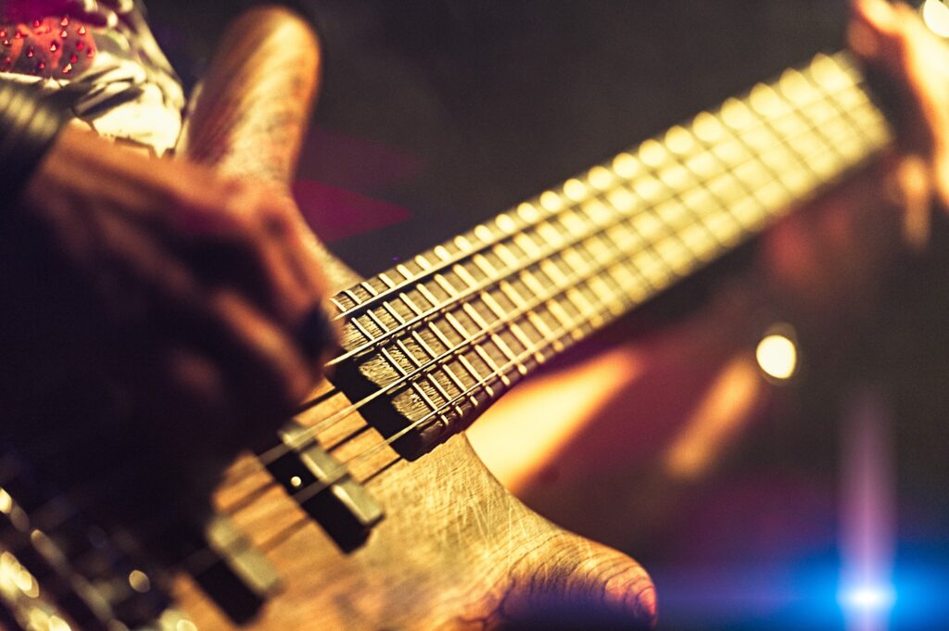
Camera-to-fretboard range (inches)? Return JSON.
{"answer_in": 19.2}
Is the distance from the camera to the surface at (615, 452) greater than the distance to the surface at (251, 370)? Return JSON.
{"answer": true}
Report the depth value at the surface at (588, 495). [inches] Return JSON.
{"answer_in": 23.4}
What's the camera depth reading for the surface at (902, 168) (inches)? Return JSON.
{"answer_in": 25.7}
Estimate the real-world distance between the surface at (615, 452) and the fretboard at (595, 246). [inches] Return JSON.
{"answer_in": 7.0}
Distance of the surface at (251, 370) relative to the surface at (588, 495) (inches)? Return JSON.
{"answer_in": 13.8}
